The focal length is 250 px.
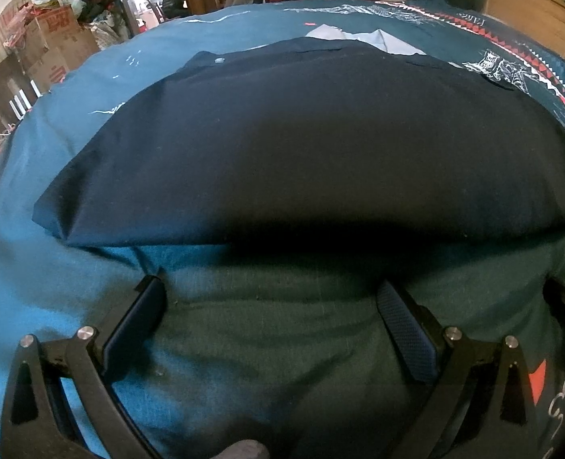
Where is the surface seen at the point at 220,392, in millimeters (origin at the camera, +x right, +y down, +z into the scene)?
(-21, 59, 73)

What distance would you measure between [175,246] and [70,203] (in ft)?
0.25

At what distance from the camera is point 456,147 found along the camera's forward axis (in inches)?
3.44

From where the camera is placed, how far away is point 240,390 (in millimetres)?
73

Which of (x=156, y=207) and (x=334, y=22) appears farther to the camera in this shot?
(x=334, y=22)

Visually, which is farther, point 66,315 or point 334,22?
point 334,22

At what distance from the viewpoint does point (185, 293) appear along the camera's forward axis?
9.6 cm

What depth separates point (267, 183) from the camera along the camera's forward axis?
91 mm

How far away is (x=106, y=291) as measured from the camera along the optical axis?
0.09 meters

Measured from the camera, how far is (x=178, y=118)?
134 mm

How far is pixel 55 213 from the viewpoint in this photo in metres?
0.10

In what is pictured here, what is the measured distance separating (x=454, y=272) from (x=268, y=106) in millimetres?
123

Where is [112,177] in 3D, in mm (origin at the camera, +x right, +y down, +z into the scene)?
(-94, -28, 112)

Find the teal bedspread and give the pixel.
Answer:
[31, 278]

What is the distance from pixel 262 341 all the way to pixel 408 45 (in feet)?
1.26

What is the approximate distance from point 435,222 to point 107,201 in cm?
14.4

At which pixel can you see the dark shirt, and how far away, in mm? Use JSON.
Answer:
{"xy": [311, 150], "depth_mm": 97}

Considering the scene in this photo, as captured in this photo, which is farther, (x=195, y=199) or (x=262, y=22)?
(x=262, y=22)

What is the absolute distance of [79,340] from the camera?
0.174 feet
